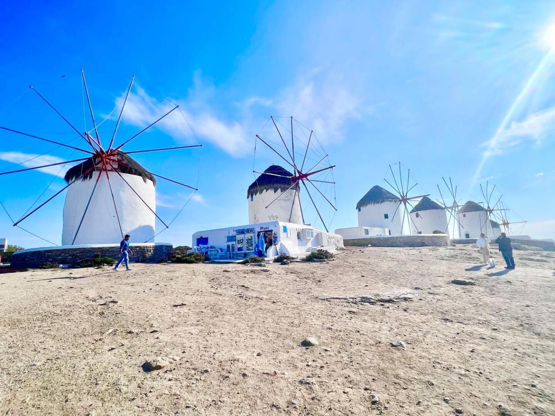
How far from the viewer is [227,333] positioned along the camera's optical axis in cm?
501

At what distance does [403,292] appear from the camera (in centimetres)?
820

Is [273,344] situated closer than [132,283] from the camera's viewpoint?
Yes

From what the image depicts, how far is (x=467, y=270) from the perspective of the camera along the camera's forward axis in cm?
1231

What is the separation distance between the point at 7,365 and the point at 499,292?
1176cm

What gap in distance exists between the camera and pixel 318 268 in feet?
44.7

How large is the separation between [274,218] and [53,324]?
25.0m

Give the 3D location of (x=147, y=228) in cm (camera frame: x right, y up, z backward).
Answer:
(-1142, -180, -2288)

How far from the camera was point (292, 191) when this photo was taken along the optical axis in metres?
30.6

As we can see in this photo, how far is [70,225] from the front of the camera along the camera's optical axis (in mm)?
21000

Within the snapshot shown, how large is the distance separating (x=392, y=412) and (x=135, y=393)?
2948 millimetres

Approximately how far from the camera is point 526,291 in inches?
332

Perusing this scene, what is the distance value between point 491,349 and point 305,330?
319cm

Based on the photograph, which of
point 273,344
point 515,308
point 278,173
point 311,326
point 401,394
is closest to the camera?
point 401,394

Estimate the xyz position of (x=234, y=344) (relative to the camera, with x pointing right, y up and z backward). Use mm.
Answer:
(-744, -2358, -4523)

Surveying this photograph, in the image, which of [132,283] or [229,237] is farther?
[229,237]

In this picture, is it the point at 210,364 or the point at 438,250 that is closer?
the point at 210,364

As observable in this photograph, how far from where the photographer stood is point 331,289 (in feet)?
29.1

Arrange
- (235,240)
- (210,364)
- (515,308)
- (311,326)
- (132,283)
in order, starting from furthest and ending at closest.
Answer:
(235,240), (132,283), (515,308), (311,326), (210,364)

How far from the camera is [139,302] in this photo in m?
6.78

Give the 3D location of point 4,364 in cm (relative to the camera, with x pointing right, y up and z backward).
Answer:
(-383, -219, -366)

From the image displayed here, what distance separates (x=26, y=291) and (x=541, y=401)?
1166 centimetres

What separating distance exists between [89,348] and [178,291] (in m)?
3.99
